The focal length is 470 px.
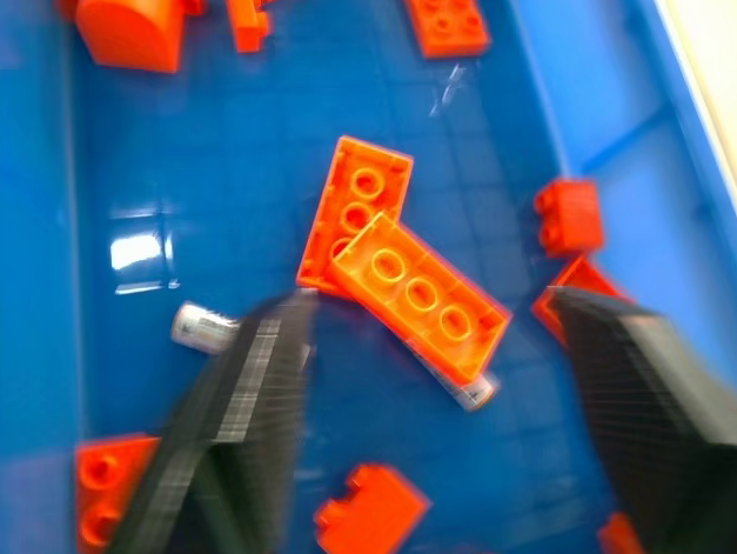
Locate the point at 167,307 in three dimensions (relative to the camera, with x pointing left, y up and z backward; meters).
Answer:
(0.068, -0.010, -0.157)

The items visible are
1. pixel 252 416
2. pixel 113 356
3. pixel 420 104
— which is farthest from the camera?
pixel 420 104

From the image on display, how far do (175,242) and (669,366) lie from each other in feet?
0.49

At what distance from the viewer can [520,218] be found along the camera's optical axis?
0.637ft

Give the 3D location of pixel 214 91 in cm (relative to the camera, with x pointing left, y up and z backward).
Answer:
(6.1, 7.3, -18.1)

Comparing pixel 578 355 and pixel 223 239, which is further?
pixel 223 239

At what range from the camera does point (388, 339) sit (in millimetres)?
171

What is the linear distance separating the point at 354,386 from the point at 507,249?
8.3 centimetres

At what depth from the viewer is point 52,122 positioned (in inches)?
5.99

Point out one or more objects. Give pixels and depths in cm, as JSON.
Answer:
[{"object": "long orange brick", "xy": [422, 294], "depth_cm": 15.4}]

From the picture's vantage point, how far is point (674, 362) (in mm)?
68

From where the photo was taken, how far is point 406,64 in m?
0.20

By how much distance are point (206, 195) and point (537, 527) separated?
16.9 centimetres

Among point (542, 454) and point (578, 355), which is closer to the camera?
point (578, 355)

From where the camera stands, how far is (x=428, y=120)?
0.20 m

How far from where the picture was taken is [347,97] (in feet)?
0.64

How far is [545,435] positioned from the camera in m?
0.17

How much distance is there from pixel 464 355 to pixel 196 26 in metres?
0.17
